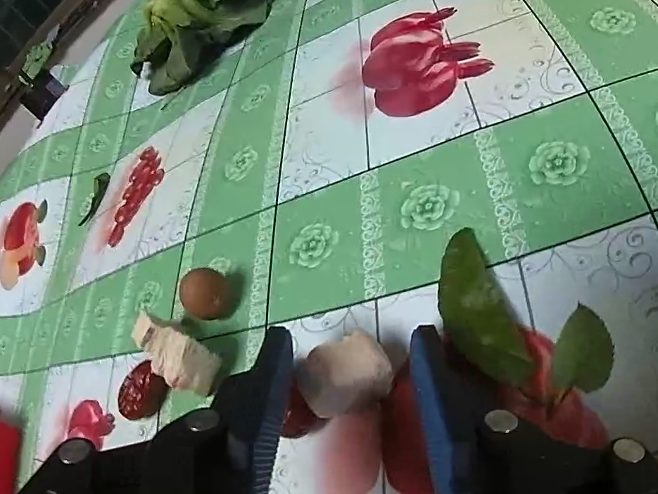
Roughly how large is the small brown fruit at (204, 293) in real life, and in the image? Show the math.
Physical size: about 2.1 cm
Opposite edges: (201, 267), (209, 320)
Size in the image = sqrt((209 - 201)^2 + (320 - 267)^2) = 54 px
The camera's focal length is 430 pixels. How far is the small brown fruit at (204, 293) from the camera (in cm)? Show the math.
Distance = focal length * physical size / size in the image = 430 * 2.1 / 54 = 16.7 cm
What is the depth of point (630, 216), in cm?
11.0
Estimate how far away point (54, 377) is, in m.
0.22
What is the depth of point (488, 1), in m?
0.20
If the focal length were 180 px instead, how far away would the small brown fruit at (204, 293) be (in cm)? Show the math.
Distance = focal length * physical size / size in the image = 180 * 2.1 / 54 = 7.0 cm
